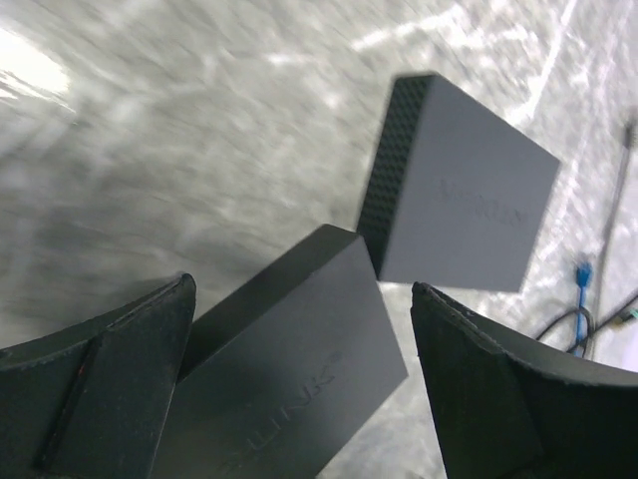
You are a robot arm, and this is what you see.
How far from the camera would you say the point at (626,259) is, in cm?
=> 53.7
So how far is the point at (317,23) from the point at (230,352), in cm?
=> 13.5
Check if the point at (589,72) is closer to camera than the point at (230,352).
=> No
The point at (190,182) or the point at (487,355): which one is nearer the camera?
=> point at (487,355)
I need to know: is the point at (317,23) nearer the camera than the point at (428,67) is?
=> Yes
